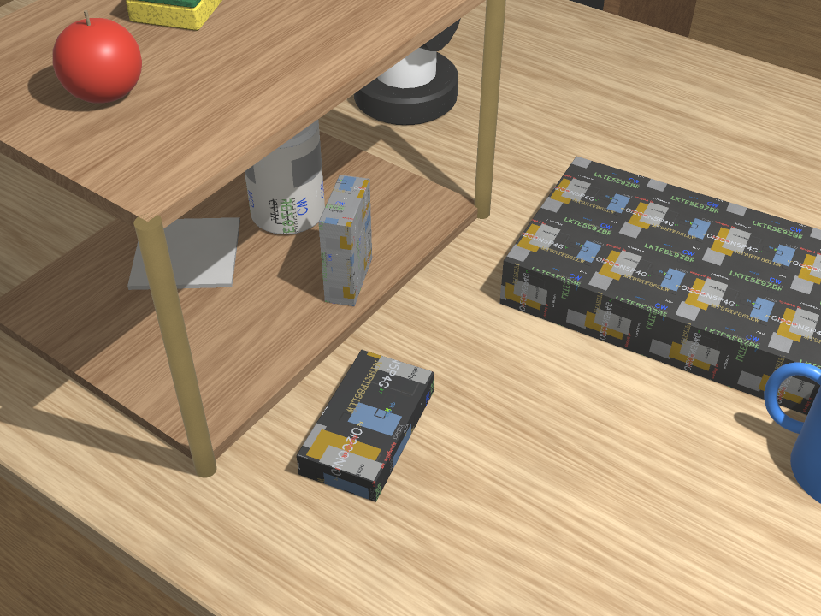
[INFO] the box seen at [366, 425] vs the tile seen at [196, 253] closest: The box.
[INFO] pixel [335, 405] vs pixel [255, 182] closest: Pixel [335, 405].
[INFO] the can seen at [288, 185] distance from lens: 93.5 cm.
[INFO] depth of pixel [392, 425]: 79.6 cm.
[INFO] pixel [688, 142] depth: 111.4 cm.
